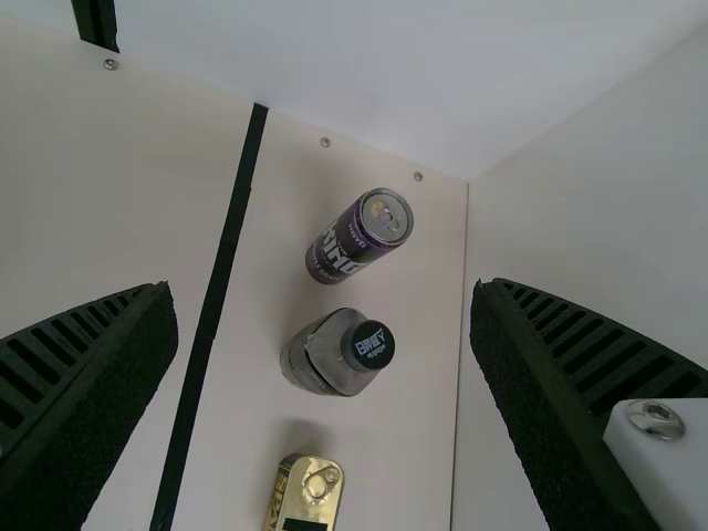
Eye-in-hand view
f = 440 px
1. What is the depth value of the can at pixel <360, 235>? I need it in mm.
384mm.
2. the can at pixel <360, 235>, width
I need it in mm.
54mm.
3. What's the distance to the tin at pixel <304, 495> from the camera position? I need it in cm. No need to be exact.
40cm.
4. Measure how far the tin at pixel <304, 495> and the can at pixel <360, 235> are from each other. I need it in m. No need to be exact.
0.24m.
